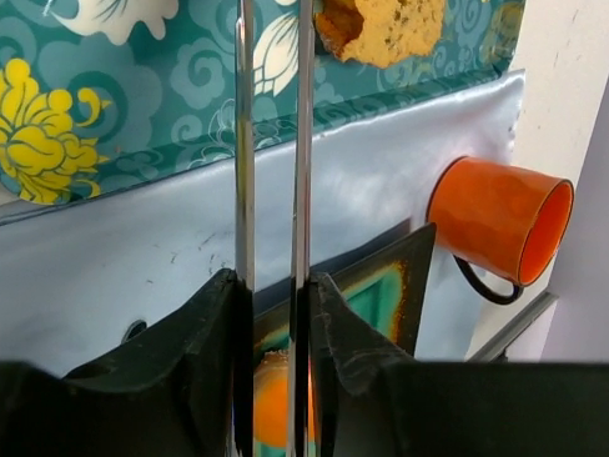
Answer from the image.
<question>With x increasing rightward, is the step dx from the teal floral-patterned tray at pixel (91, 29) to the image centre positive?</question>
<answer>yes</answer>
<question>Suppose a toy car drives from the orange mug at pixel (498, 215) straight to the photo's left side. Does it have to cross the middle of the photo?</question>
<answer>yes</answer>
